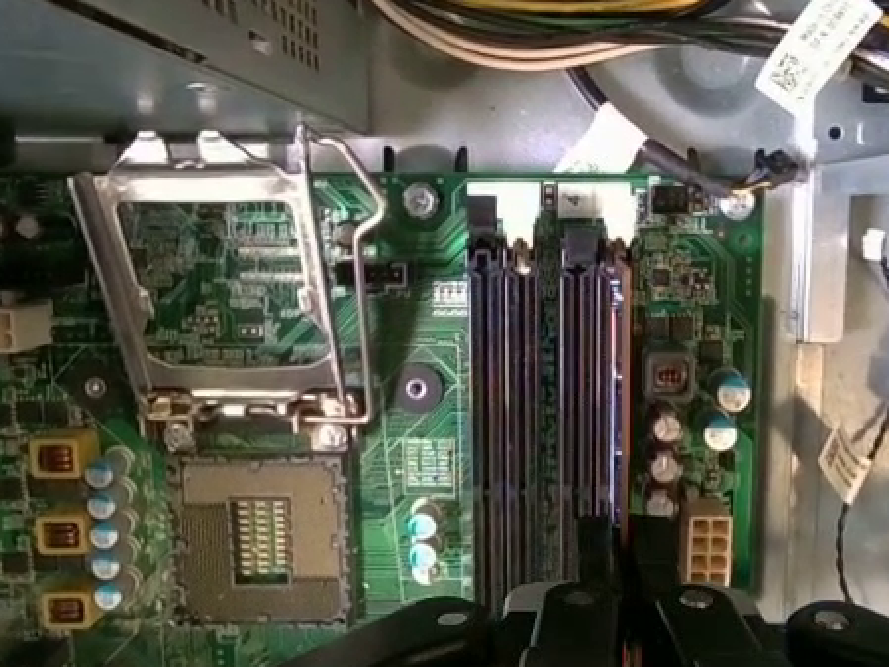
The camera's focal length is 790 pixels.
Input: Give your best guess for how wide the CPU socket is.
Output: 1.6 inches.
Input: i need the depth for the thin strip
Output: 6.8 inches.
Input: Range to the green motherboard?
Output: 7.2 inches.
